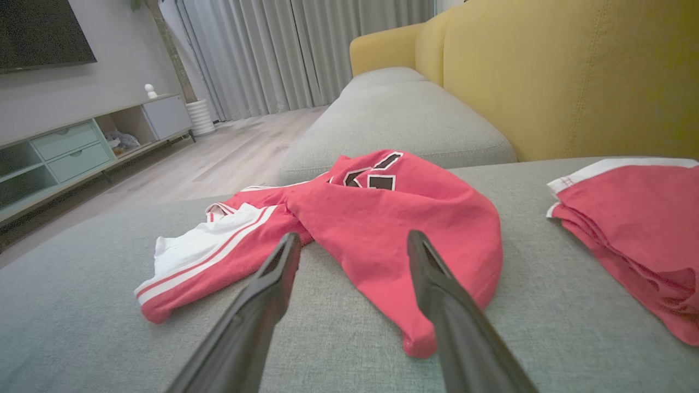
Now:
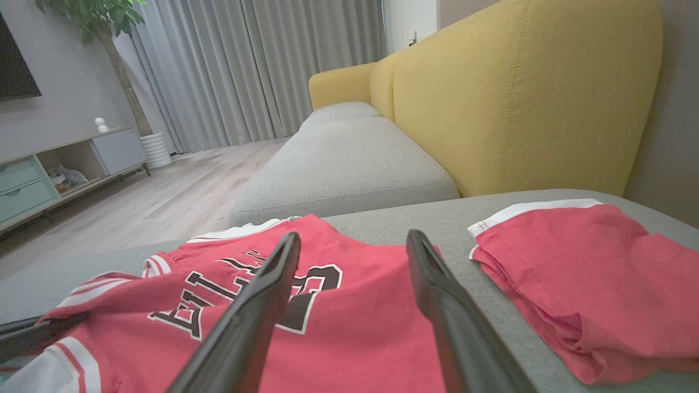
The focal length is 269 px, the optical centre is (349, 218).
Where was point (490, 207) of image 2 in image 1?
[563, 169]
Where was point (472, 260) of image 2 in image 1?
[550, 218]
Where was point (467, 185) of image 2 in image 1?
[527, 151]
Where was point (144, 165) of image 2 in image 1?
[189, 131]
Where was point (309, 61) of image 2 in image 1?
[351, 26]
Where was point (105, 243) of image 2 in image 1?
[158, 202]
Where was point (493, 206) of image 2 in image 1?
[566, 168]
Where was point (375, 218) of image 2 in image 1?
hidden
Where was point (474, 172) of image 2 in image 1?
[538, 137]
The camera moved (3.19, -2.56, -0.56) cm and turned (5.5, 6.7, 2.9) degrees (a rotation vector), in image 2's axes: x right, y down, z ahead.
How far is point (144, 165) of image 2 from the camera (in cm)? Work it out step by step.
Same point in image 1: (189, 131)
Lens distortion: small
With the camera's turn undone = (189, 131) rotated by (-5.5, -6.7, -2.9) degrees = (144, 162)
Parallax in y = 162 − 165 = -3 px, too small to triangulate
Depth ≈ 265.0 cm
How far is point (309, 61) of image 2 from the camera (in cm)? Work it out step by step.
Same point in image 1: (351, 26)
Lens distortion: small
With the camera's turn undone = (351, 26) rotated by (-5.5, -6.7, -2.9) degrees = (312, 62)
Parallax in x = 312 − 309 = 3 px, too small to triangulate
Depth ≈ 321.1 cm
